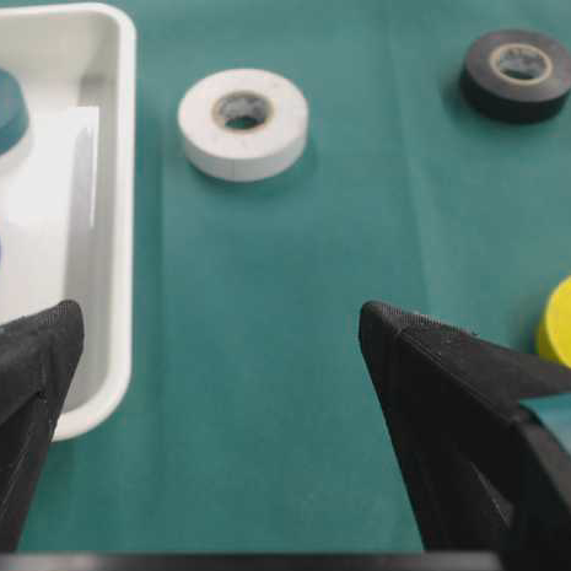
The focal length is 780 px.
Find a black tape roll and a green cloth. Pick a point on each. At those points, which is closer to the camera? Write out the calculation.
Black tape roll: at (517, 76), depth ≈ 47.8 cm
Green cloth: at (244, 441), depth ≈ 36.0 cm
Compare the depths: 36.0 < 47.8
Closer: green cloth
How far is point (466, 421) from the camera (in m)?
0.108
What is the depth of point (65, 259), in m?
0.421
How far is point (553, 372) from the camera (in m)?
0.113
